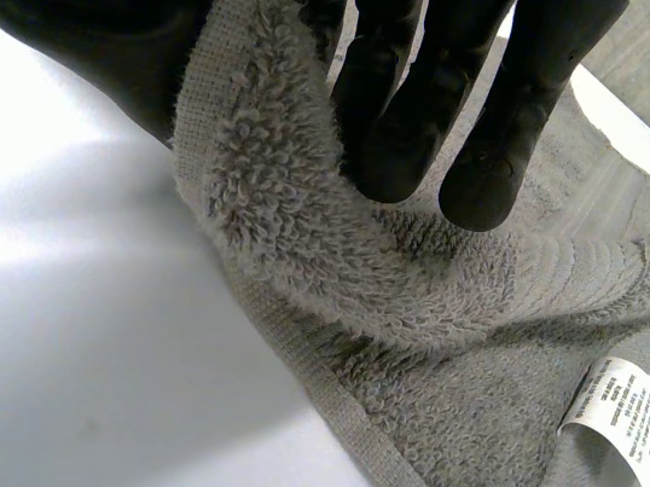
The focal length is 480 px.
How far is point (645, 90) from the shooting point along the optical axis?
1.861 ft

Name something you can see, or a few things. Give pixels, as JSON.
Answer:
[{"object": "white label", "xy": [617, 412]}]

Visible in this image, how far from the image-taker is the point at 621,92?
0.585 m

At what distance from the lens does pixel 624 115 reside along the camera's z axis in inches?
21.67

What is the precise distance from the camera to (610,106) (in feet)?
1.803

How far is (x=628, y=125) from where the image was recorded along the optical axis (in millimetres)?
537
